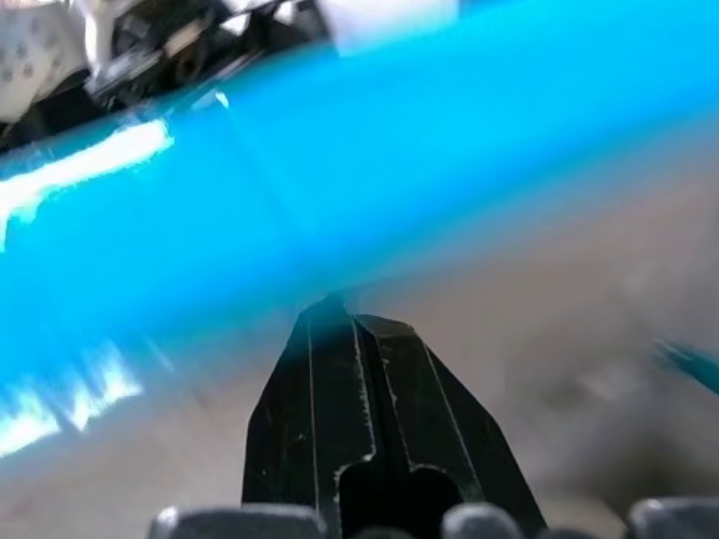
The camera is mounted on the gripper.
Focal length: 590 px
Euclidean the surface at <428, 414>–the surface at <417, 206> (cm):
3.1
depth to the surface at <33, 11> (cm):
27.1
distance from camera to the surface at <378, 433> (cm):
6.7
the surface at <417, 206> observed depth (cm):
8.7
the surface at <464, 445> to the surface at <378, 433> dist (cm):
1.0
estimated depth of the surface at <430, 378> (cm):
7.8
